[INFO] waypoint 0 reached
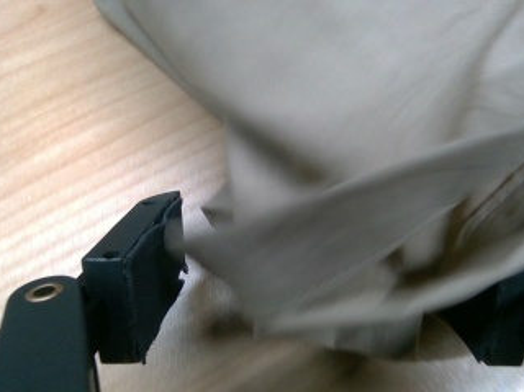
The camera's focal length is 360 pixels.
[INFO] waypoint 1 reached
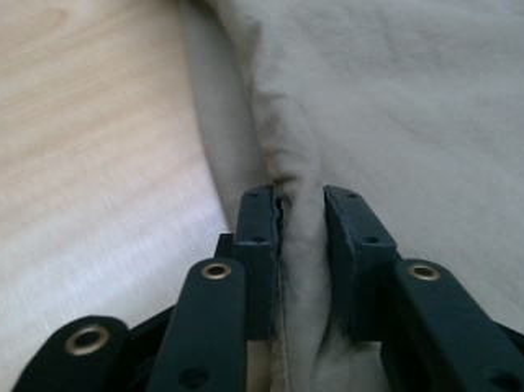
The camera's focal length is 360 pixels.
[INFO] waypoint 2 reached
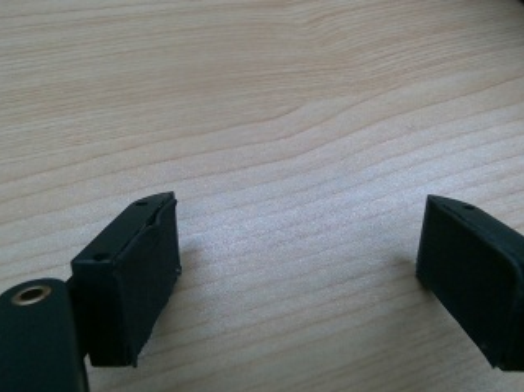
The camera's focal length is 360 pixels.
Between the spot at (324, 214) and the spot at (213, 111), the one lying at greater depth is the spot at (213, 111).
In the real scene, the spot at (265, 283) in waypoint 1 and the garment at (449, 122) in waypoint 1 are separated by 0.093m, point to point.
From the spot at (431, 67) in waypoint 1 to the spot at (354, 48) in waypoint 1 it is 0.032m.
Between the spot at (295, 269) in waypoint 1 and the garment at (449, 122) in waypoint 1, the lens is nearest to the spot at (295, 269) in waypoint 1.
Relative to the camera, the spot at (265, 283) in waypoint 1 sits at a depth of 0.075m.
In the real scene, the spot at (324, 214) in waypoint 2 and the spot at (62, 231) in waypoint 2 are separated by 0.083m, point to point.
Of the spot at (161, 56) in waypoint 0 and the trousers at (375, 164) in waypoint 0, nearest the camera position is the trousers at (375, 164) in waypoint 0.
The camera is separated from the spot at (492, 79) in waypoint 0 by 0.132m.
